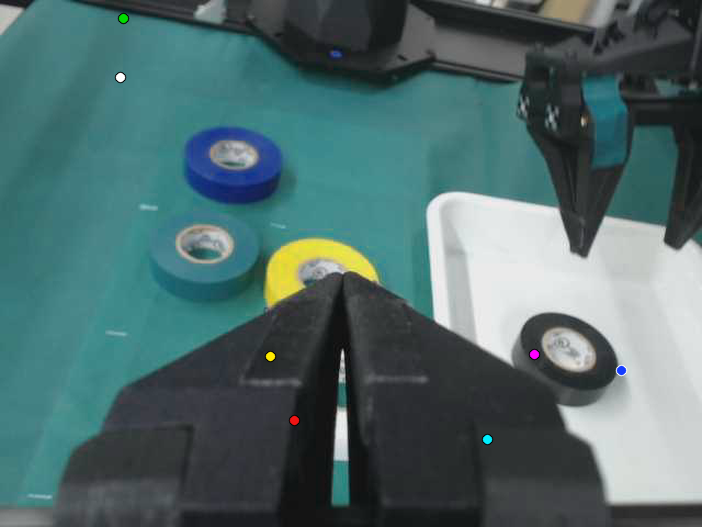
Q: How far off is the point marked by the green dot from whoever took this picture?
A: About 69.0 centimeters
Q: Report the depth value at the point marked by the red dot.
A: About 6.4 centimeters
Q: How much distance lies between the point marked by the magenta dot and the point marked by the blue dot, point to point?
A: About 8.5 centimeters
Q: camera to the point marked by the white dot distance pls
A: About 62.0 centimeters
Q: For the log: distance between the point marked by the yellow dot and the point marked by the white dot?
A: About 60.1 centimeters
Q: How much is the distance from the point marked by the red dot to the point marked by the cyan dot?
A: About 1.7 centimeters
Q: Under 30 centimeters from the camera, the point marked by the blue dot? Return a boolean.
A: False
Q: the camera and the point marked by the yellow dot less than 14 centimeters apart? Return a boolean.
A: True
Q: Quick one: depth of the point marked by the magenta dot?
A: About 45.8 centimeters
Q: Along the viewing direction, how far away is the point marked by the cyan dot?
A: About 6.0 centimeters
